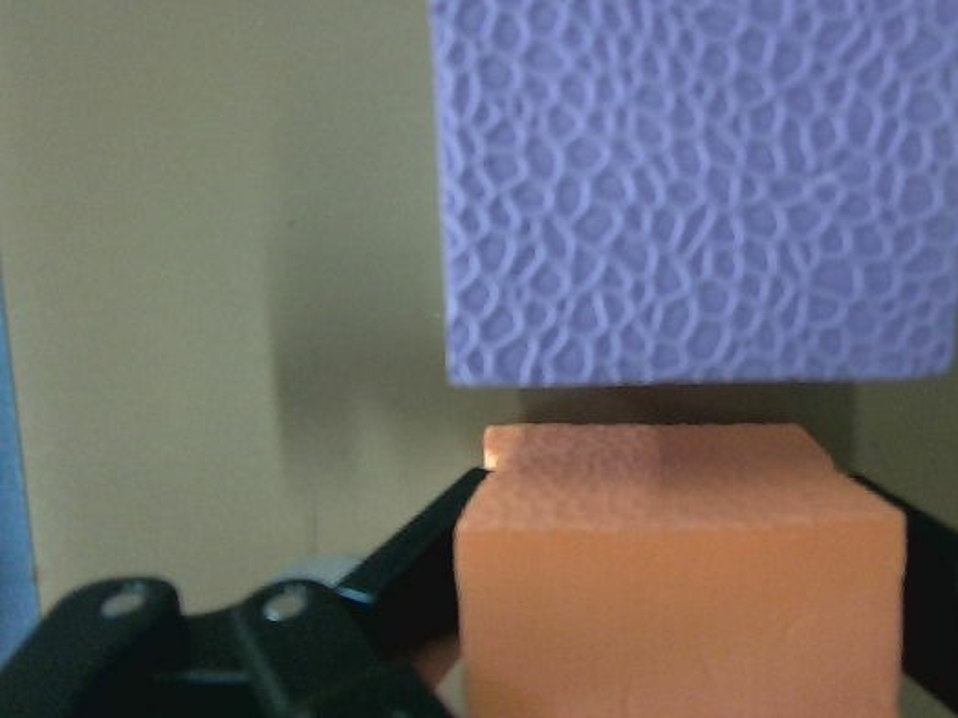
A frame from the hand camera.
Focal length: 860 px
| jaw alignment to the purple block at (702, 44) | Right: 0 centimetres, up: 8 centimetres. |
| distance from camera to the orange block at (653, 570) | 11 centimetres. |
